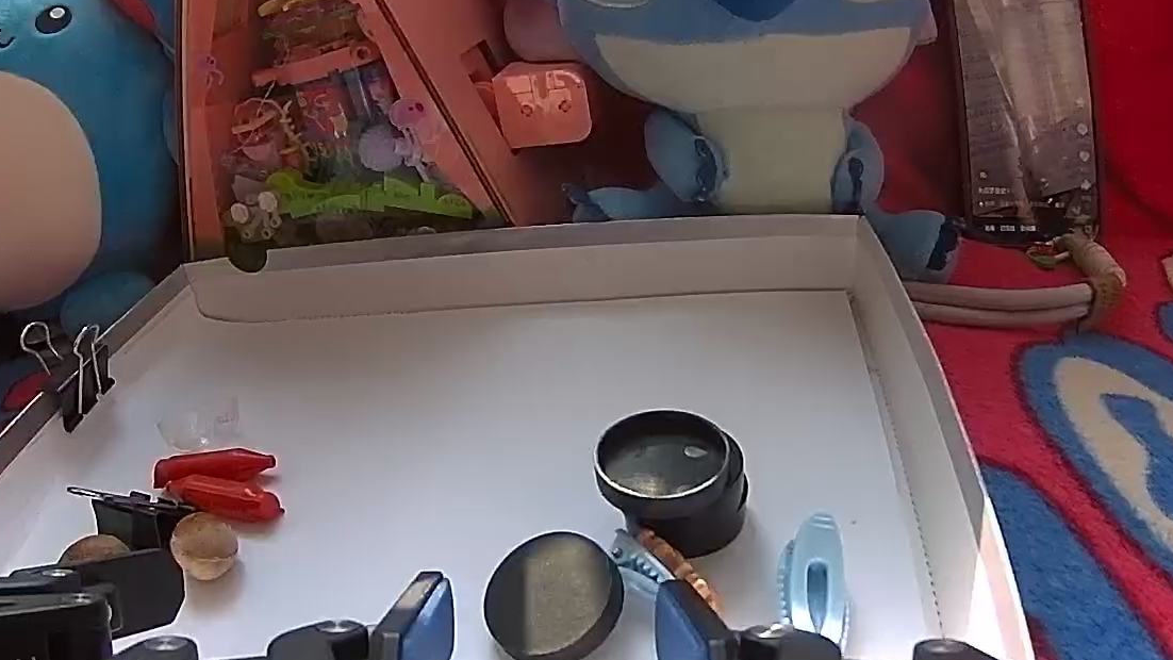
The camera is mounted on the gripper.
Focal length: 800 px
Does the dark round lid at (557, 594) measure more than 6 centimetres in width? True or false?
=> false
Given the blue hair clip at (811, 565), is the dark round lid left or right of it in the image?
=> left
